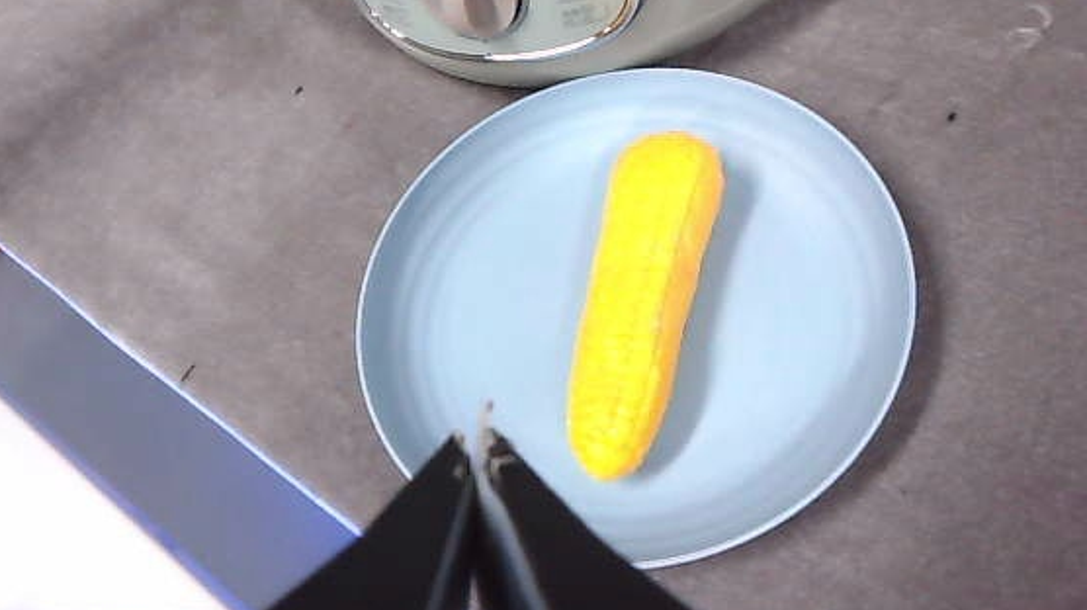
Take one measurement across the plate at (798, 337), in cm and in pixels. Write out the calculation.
Real size: about 19.8 cm
Edges: (396, 207), (890, 399)
Apparent size = sqrt((890 - 396)^2 + (399 - 207)^2) = 530 px
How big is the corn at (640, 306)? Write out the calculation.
Real size: about 12.8 cm
Edges: (604, 477), (677, 132)
Apparent size = sqrt((677 - 604)^2 + (477 - 132)^2) = 353 px
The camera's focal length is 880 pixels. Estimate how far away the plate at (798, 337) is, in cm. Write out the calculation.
Depth = focal length * real size / apparent size = 880 * 19.8 / 530 = 32.9 cm
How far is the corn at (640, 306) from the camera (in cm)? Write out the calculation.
Depth = focal length * real size / apparent size = 880 * 12.8 / 353 = 31.9 cm
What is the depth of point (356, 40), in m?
0.461
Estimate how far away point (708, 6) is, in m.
0.346
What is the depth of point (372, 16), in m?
0.387
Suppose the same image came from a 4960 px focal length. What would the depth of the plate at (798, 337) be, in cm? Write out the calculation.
Depth = focal length * real size / apparent size = 4960 * 19.8 / 530 = 185.3 cm
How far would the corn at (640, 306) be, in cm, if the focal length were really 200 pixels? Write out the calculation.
Depth = focal length * real size / apparent size = 200 * 12.8 / 353 = 7.3 cm
